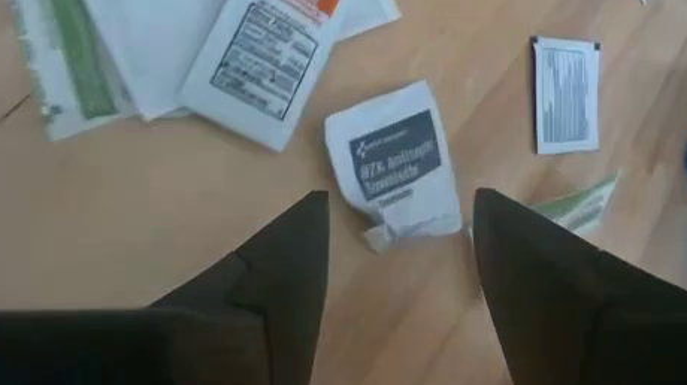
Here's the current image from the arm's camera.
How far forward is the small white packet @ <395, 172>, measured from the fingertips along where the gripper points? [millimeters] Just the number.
44
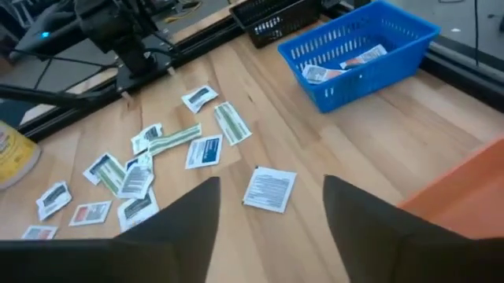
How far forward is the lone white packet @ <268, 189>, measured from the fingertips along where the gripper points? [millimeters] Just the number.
148
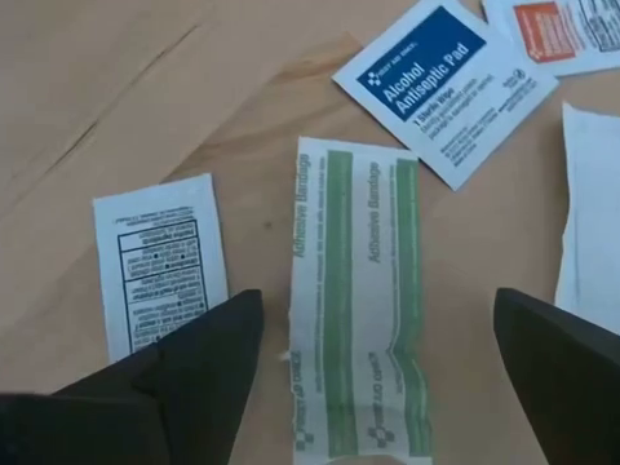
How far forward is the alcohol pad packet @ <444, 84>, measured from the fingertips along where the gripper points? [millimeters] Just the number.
39
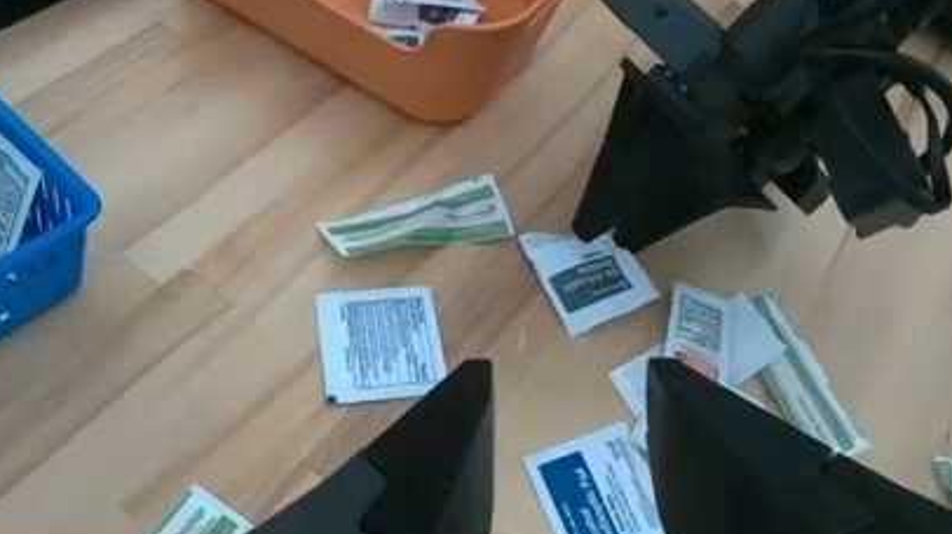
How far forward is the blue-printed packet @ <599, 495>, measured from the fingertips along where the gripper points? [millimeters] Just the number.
157
